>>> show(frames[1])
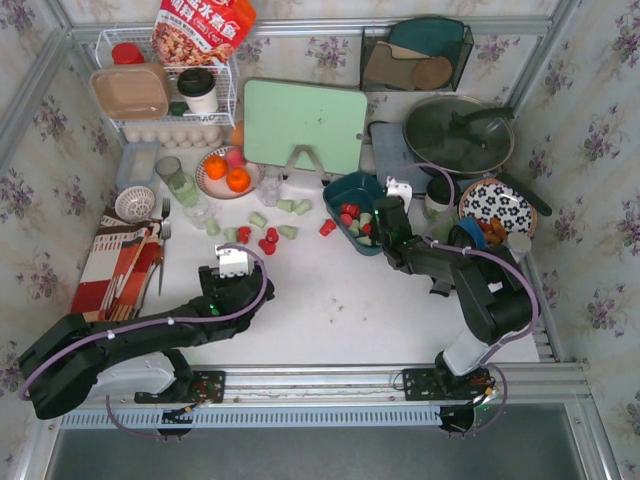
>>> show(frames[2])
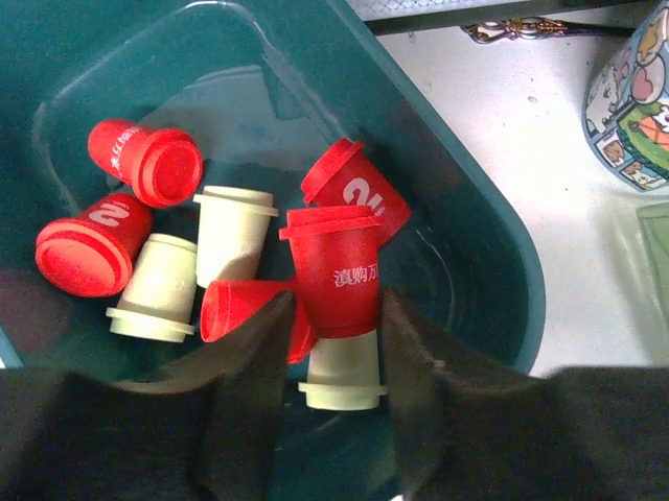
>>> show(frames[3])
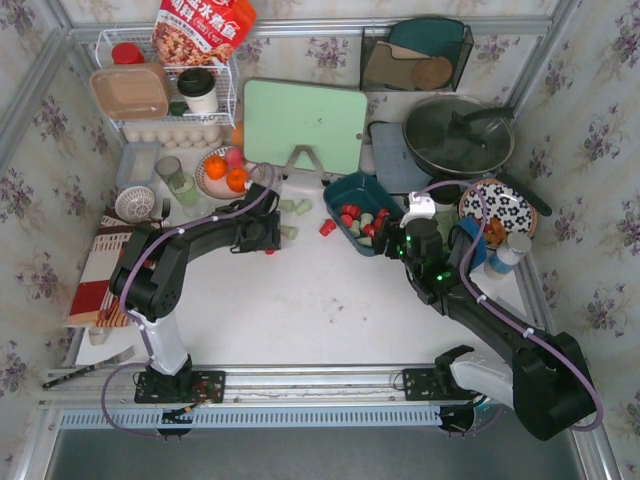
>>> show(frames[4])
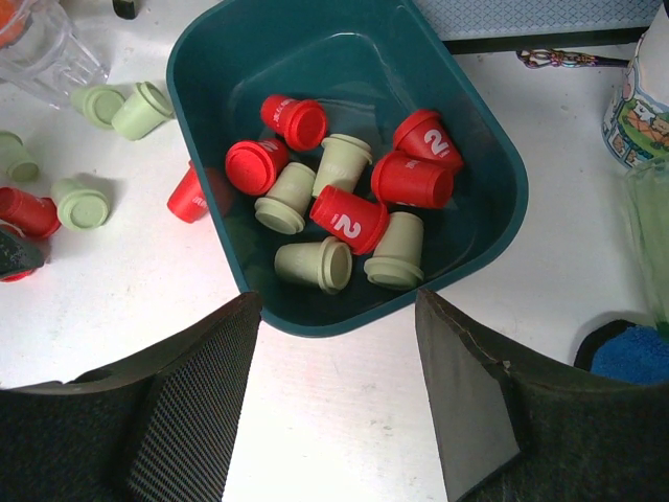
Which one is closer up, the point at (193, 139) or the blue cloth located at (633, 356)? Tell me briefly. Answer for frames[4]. The closer one is the blue cloth located at (633, 356).
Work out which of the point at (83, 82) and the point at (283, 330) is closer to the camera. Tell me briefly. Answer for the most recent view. I'd say the point at (283, 330).
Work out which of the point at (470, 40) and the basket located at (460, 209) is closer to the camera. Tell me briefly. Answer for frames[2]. The basket located at (460, 209) is closer.
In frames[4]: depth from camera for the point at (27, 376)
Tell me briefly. 311 mm, roughly.
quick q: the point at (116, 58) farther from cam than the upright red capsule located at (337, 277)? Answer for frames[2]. Yes.
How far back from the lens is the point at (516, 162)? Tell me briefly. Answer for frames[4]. The point at (516, 162) sits about 208 mm away.
